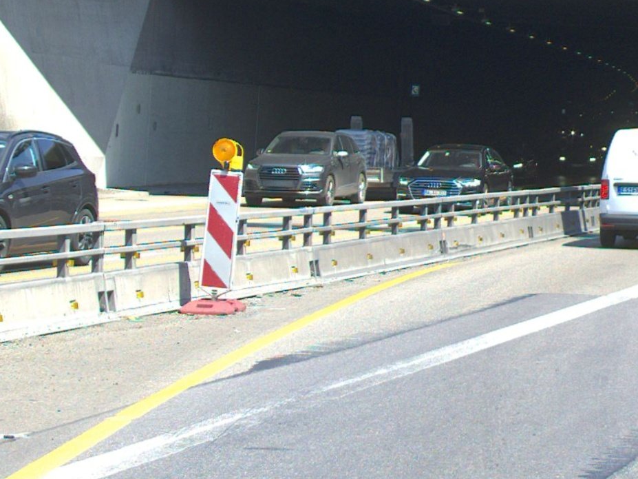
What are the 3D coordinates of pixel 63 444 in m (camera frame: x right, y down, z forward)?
(-1.27, 1.01, 11.75)

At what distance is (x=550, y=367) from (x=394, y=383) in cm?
168

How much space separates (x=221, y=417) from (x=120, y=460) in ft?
5.80

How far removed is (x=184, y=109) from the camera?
6431 centimetres

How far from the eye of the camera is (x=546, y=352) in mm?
17227

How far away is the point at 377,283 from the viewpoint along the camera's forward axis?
24.9 meters

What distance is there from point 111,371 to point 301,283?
28.7ft

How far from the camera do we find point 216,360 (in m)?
16.1

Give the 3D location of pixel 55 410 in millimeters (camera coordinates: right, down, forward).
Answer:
(-1454, 937, 13088)

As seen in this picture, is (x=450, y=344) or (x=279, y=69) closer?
(x=450, y=344)

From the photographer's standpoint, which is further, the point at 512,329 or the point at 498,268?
the point at 498,268

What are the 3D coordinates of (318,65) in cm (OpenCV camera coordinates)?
(-3, -571, 7808)

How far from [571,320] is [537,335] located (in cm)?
135

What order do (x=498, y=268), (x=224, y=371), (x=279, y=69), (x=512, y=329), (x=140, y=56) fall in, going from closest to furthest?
(x=224, y=371) < (x=512, y=329) < (x=498, y=268) < (x=140, y=56) < (x=279, y=69)

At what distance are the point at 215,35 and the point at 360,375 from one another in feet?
170

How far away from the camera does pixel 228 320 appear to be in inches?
770

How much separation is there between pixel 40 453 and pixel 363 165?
1692 inches

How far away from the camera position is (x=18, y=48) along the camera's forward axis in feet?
194

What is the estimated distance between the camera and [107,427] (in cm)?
1243

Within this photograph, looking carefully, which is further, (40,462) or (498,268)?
(498,268)

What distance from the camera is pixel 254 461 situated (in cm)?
1131

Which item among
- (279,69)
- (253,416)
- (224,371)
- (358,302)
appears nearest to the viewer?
(253,416)

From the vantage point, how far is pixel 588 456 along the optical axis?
11714 millimetres
